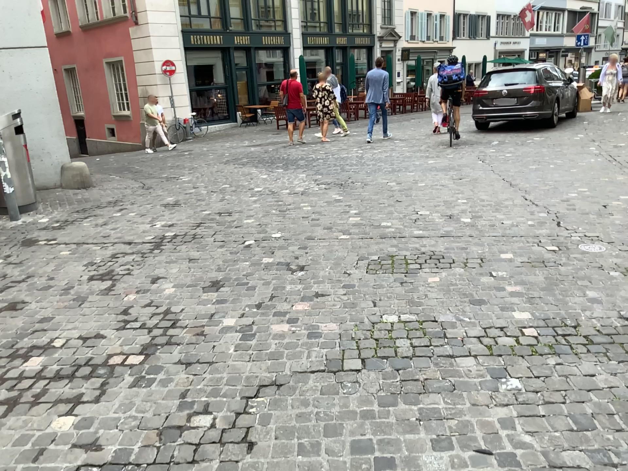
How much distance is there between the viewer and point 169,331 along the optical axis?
10.5 ft

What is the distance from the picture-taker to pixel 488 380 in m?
2.46

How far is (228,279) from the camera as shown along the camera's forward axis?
3941mm

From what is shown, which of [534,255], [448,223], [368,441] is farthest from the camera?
[448,223]

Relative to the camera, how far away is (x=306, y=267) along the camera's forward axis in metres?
4.07

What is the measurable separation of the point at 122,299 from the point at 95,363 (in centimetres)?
88

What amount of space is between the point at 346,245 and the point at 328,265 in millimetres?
476

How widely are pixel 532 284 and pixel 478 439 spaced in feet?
5.44

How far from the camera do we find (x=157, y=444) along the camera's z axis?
7.27 feet

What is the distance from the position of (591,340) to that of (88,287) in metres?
3.42

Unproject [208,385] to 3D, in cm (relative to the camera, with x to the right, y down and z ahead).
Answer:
(-50, 75, 262)

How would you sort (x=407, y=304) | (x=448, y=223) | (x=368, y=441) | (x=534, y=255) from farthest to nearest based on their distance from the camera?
(x=448, y=223)
(x=534, y=255)
(x=407, y=304)
(x=368, y=441)

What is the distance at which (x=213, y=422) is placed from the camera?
233cm

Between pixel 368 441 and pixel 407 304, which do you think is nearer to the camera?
pixel 368 441

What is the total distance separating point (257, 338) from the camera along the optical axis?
9.94 feet

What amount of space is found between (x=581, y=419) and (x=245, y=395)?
4.84 ft

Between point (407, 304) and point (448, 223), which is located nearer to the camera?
point (407, 304)

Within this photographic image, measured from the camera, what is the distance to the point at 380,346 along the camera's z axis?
285 centimetres

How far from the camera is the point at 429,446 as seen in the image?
206cm

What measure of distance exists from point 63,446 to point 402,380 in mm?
1556

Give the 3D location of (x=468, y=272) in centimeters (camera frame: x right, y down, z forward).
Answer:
(115, 26, 373)

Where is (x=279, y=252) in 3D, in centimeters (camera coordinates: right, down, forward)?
(-25, 14, 444)
